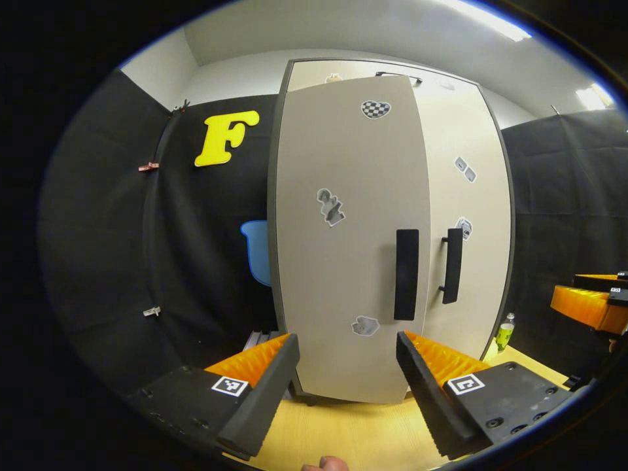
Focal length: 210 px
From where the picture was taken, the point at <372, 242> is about thirty-one centimetres away.
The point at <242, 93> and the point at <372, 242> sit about one hundred nineteen centimetres from each other.
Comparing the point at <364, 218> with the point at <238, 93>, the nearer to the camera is the point at <364, 218>.
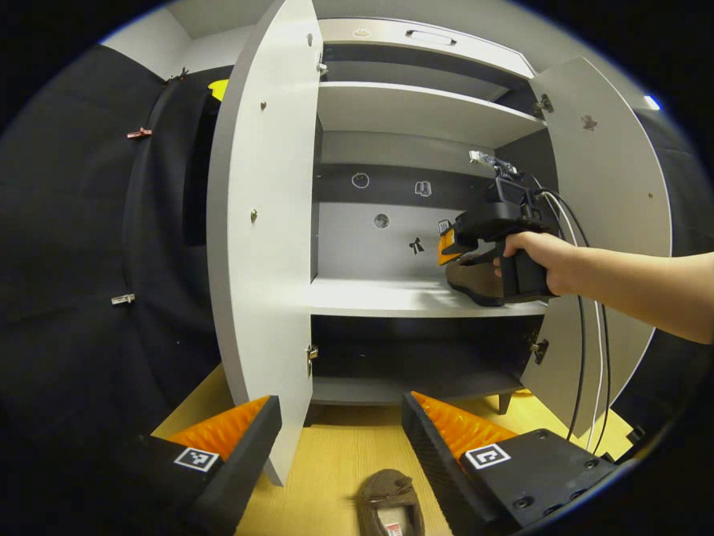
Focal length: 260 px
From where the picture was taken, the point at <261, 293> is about nineteen centimetres away.
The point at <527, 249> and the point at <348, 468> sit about fifty centimetres from each other.
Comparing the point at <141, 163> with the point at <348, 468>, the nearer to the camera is the point at <348, 468>.
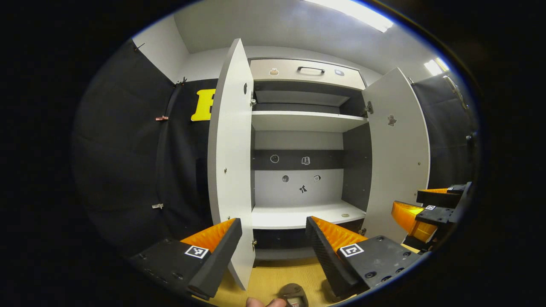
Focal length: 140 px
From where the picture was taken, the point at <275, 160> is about seventy-three centimetres away.
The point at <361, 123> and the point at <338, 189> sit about forty-five centimetres from each other.
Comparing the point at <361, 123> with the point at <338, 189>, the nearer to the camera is the point at <361, 123>.
